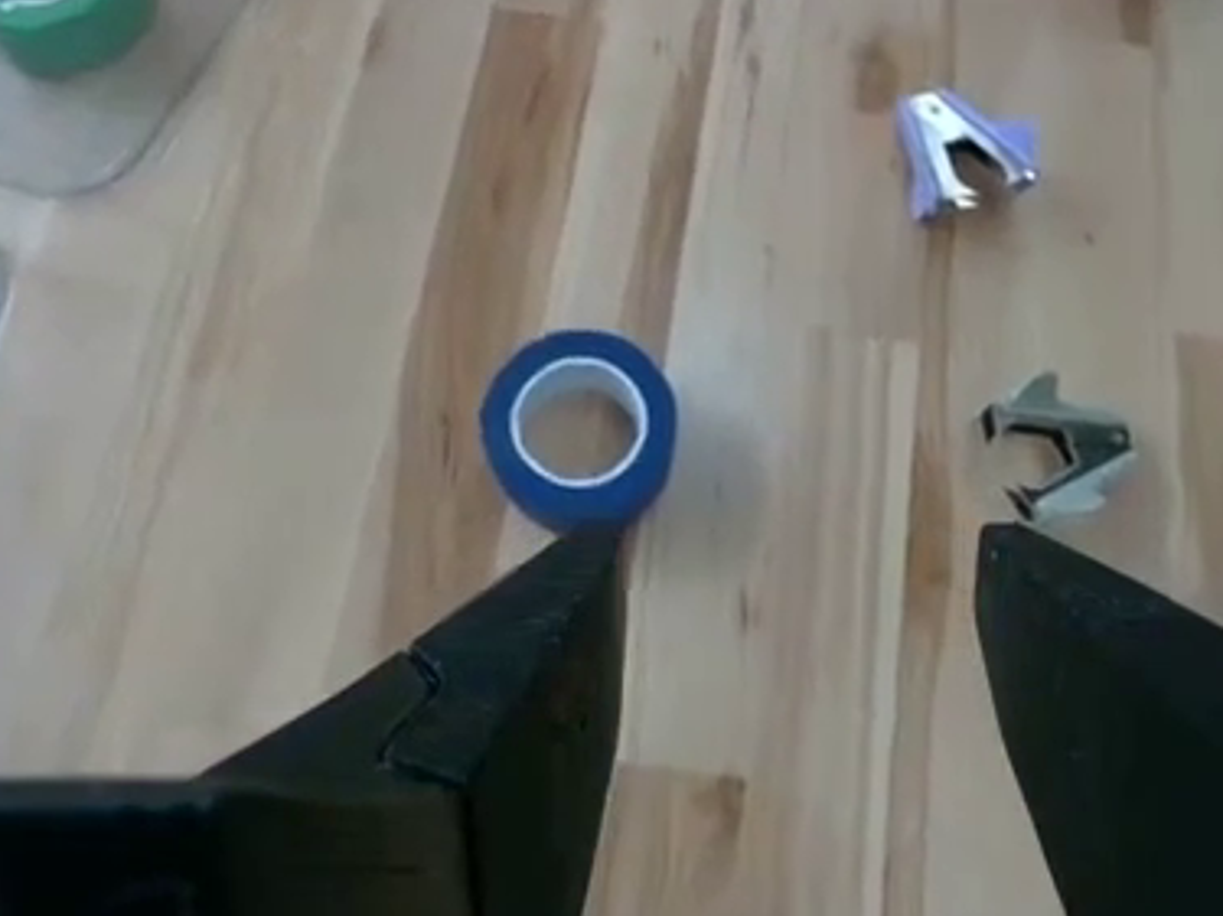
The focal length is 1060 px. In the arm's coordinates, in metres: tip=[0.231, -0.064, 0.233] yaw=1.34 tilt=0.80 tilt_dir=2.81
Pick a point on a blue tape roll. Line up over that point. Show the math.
Blue tape roll: pixel (582, 360)
Going straight down, the gripper lands at: (661, 795)
Offset right in the picture ≈ -0.030 m
Offset up in the picture ≈ 0.128 m
Picture right, in the arm's axes = (cos(yaw), sin(yaw)) = (cos(1.34), sin(1.34)) = (0.229, 0.973)
Picture up, in the arm's axes = (-sin(yaw), cos(yaw)) = (-0.973, 0.229)
Move = offset right × picture right + offset up × picture up = -0.030 × (0.229, 0.973) + 0.128 × (-0.973, 0.229) = (-0.131, 0.000) m
New position = tip + move = (0.231, -0.064) + (-0.131, 0.000) = (0.100, -0.064) m
Distance to move = √((-0.131)² + 0.000²) = 0.131 m
Lined up before moving (within 0.02 m)? 0.131 ≥ 0.02, so no
